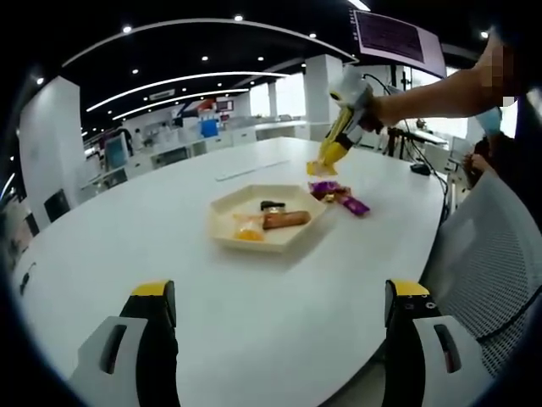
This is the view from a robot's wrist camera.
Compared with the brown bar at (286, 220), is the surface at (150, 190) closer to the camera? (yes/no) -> no
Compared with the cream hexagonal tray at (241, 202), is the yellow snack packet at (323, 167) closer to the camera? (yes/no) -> yes
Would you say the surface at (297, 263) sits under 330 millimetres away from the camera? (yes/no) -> yes
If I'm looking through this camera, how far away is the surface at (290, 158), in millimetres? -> 745 millimetres
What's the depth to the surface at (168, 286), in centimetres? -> 9.0 centimetres
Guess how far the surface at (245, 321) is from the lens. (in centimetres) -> 16.7 centimetres
